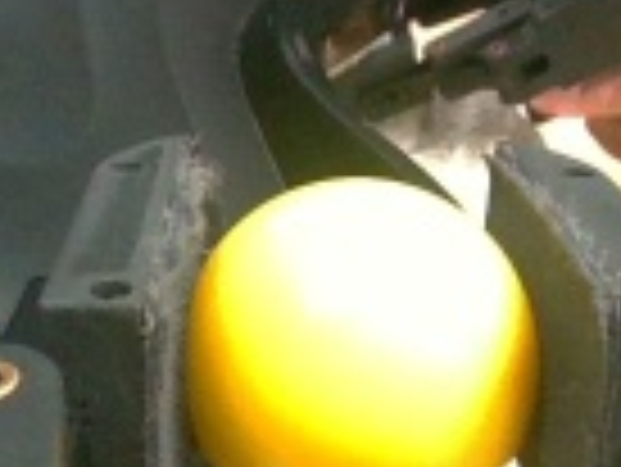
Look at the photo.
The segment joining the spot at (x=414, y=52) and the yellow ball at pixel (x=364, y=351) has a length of 9.9 in.
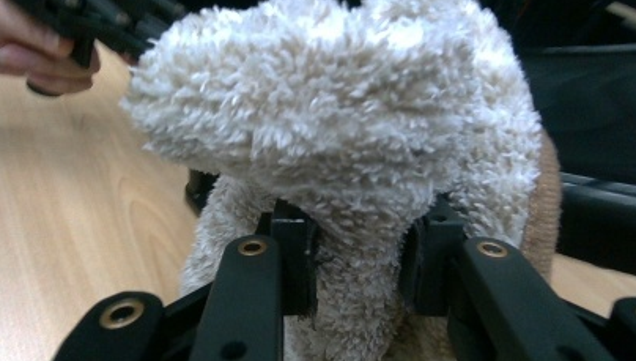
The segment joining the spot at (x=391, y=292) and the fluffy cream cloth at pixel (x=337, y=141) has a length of 1.8 in.
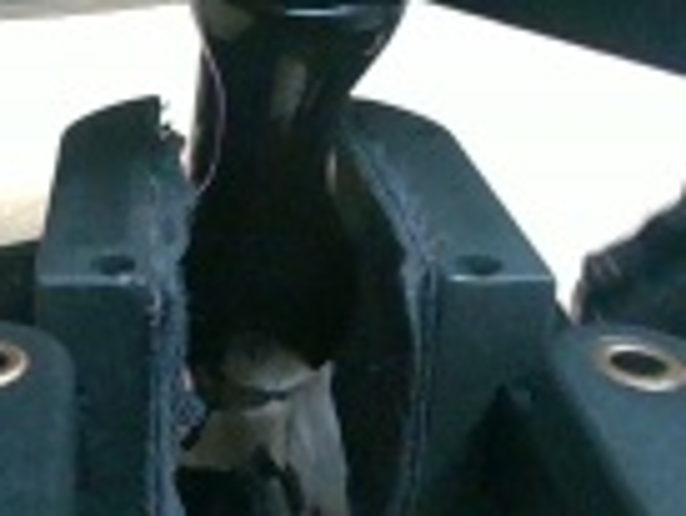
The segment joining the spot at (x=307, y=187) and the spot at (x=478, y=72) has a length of 18.8 in.
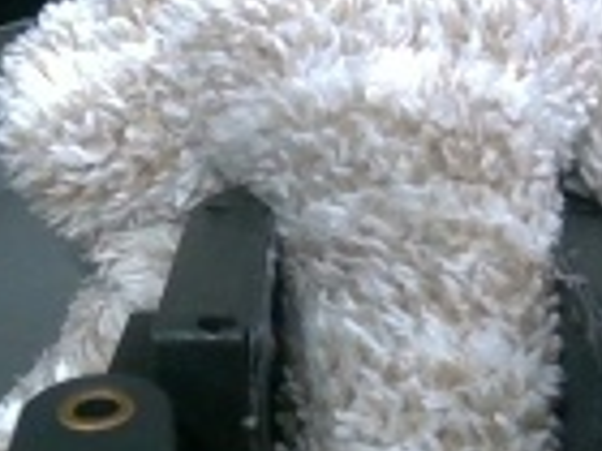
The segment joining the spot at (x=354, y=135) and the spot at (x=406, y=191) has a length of 0.3 in.
